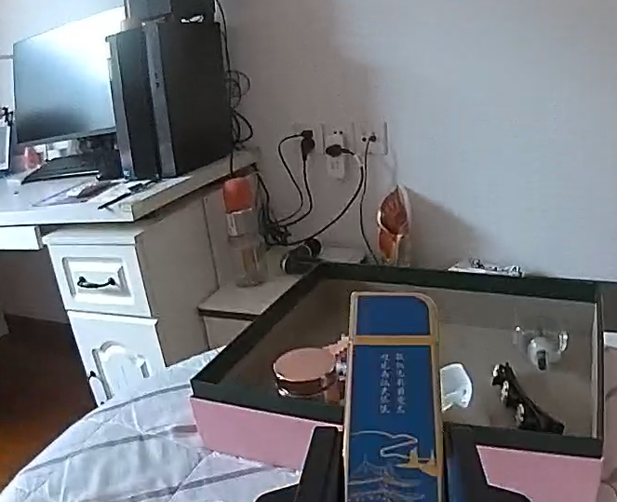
[request] Range to the rose-gold jar seen at (307,373)? Answer in a sentence.
[reply] The distance between the lens and the rose-gold jar seen at (307,373) is 0.391 m.
[request] need distance the rose-gold jar seen at (307,373) to the flat blue box seen at (395,466)
Answer in a sentence.
[reply] The distance of the rose-gold jar seen at (307,373) from the flat blue box seen at (395,466) is about 0.295 m.
[request] What's the spatial distance between the spot at (214,286) and the spot at (459,351)? Answer in a sentence.
[reply] As the crow flies, the spot at (214,286) to the spot at (459,351) is 0.989 m.
[request] Can you tell me whether the spot at (393,343) or the flat blue box seen at (395,466) is closer to the camera? Answer in a sentence.
[reply] In this photo, of the spot at (393,343) and the flat blue box seen at (395,466), the one closer to the camera is the flat blue box seen at (395,466).
[request] What's the range from the camera to the spot at (214,286)? Answer in a sentence.
[reply] From the lens, the spot at (214,286) is about 1.408 m away.
